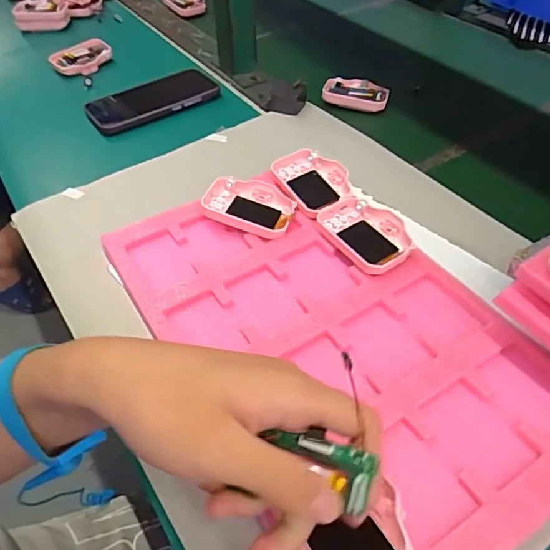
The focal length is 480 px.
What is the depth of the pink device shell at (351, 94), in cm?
63.7
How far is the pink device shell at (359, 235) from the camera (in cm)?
43.3
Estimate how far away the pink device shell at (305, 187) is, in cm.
48.3
